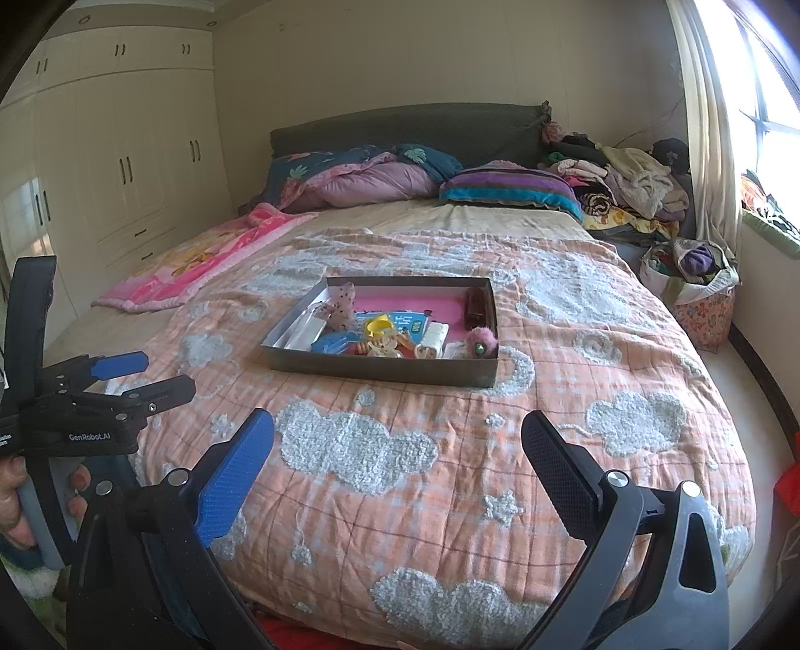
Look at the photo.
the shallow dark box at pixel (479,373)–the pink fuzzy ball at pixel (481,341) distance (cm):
3.6
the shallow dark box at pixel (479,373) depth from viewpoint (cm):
32.8
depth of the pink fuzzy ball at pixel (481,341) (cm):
33.5
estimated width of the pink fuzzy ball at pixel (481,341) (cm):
3.7
